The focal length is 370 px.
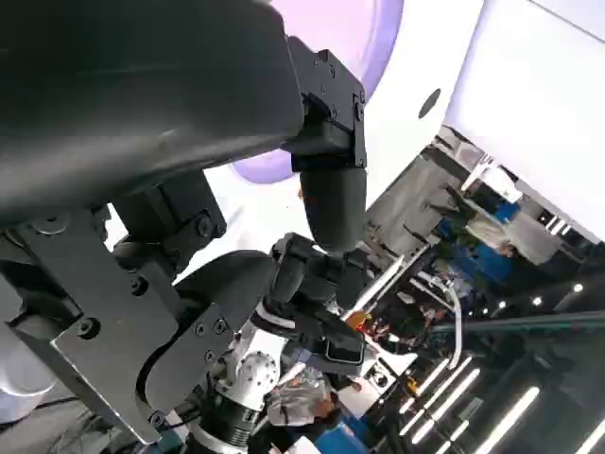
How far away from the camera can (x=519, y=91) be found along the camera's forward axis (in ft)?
1.972

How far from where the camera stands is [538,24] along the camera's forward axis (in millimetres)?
492

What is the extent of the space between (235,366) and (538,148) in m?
0.635

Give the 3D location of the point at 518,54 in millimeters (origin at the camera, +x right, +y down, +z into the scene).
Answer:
(314, -261, 549)

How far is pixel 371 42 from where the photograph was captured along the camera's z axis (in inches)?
13.44

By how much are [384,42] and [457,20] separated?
0.238 meters

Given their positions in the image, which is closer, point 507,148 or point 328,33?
point 328,33

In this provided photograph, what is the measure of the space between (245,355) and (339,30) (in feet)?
1.114

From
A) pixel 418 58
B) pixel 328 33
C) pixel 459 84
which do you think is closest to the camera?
pixel 328 33

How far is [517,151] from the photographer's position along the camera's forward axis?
2.369ft

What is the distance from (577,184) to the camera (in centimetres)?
66.2

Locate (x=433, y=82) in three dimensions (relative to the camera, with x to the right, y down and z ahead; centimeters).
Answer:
(20.3, -23.6, 59.7)

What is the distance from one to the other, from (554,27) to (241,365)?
57.8 centimetres

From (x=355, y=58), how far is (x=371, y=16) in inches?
1.67

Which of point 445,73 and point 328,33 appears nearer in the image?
point 328,33

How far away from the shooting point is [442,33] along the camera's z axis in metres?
0.498

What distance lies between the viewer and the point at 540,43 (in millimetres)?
510

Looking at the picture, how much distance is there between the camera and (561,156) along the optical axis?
640 millimetres

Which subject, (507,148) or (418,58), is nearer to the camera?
(418,58)

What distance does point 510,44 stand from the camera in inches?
21.58

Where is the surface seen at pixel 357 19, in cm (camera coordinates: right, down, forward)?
(4.3, -18.0, 31.8)

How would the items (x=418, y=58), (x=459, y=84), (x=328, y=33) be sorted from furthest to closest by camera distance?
1. (x=459, y=84)
2. (x=418, y=58)
3. (x=328, y=33)

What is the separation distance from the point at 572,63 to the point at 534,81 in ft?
0.224
